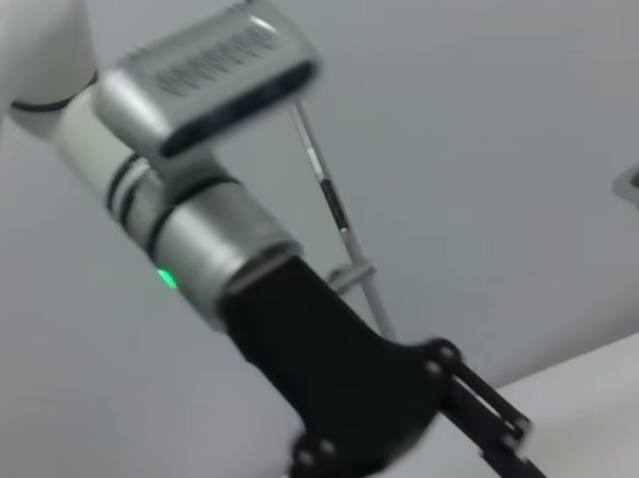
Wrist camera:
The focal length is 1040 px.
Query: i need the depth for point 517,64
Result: 815 mm
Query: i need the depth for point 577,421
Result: 740 mm
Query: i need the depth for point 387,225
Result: 828 mm
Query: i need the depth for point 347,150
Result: 814 mm
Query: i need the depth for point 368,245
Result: 830 mm
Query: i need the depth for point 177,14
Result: 779 mm
